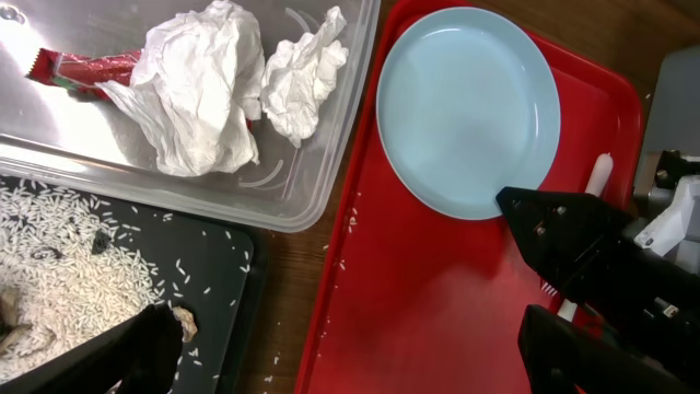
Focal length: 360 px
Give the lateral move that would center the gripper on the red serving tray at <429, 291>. 7.1 cm right
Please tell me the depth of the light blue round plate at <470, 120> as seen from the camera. ~32.8 cm
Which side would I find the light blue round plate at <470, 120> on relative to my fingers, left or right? right
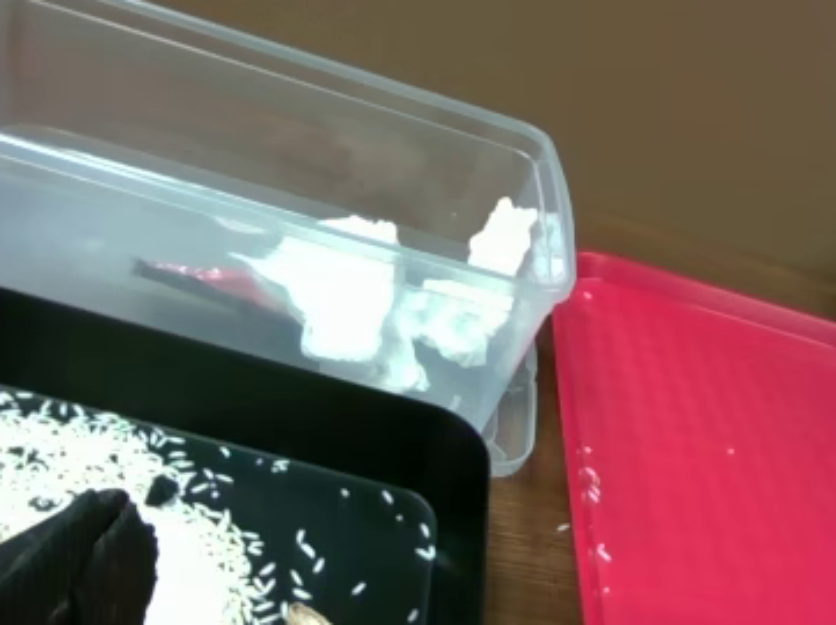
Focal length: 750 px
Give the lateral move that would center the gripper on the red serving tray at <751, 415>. 14.2 cm right
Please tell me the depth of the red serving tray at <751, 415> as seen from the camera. ~44.9 cm
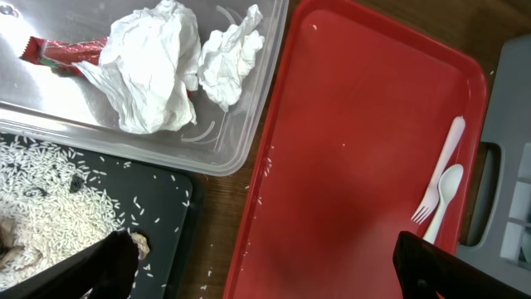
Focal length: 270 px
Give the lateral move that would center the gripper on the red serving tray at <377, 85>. 14.0 cm right
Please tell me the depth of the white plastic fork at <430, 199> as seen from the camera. ~35.1 cm
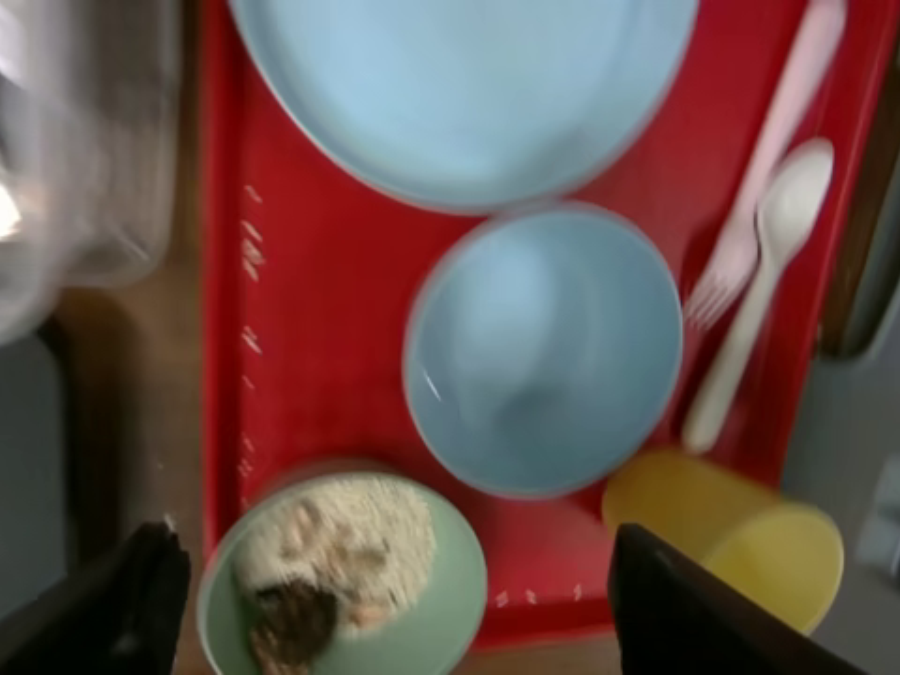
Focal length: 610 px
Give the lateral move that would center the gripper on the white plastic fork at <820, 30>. 19.1 cm right
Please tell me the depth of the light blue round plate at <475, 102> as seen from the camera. ~25.3 cm
